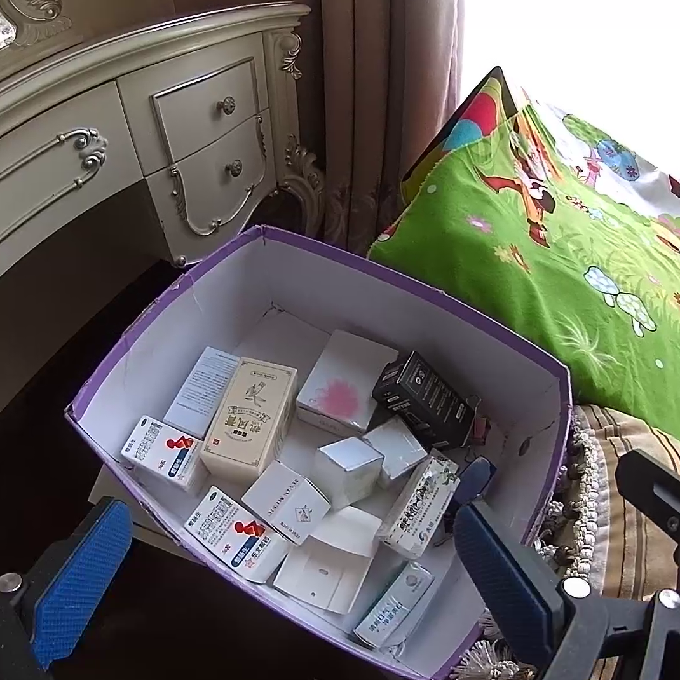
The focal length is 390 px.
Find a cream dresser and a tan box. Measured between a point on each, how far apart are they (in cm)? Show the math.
Cream dresser: pixel (0, 202), depth ≈ 30.2 cm
Tan box: pixel (249, 424), depth ≈ 30.4 cm
Difference in the image plane ≈ 36.4 cm
Depth difference = 30.4 − 30.2 = 0.2 cm
Total distance = √(difference in the image plane² + depth difference²) = √(36.4² + 0.2²) = 36.4 cm
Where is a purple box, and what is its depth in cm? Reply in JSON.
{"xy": [146, 329], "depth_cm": 29.5}
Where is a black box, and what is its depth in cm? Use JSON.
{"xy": [422, 399], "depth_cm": 29.7}
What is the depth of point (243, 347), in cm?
40.7
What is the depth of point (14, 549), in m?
0.757
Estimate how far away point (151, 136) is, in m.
0.399
